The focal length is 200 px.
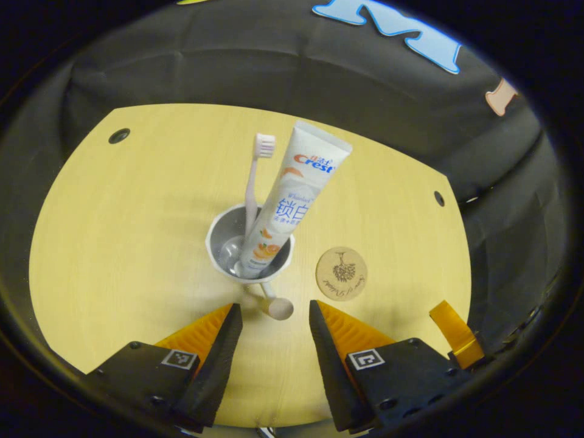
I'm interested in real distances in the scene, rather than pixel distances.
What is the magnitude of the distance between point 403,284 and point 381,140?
18.96 inches

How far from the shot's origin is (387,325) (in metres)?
0.28

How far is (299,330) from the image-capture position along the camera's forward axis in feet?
0.78

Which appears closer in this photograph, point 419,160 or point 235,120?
point 235,120

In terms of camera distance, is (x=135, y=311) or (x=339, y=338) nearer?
(x=339, y=338)

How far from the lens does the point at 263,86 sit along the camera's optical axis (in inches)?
15.46

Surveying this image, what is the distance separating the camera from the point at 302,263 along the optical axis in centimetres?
29.1

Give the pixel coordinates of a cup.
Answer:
(228, 253)

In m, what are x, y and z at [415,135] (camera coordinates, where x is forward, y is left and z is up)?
(0.475, -0.400, 0.297)

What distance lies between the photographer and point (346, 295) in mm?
287

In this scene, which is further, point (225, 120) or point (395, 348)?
point (225, 120)

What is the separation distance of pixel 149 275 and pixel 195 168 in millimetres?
223

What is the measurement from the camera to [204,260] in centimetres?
24.5

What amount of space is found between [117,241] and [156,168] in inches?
6.56

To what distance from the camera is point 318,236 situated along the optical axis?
321 millimetres

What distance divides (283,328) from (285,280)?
83 millimetres

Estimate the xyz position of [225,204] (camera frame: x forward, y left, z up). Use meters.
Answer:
(0.297, 0.105, 0.027)

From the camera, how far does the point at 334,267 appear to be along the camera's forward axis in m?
0.30
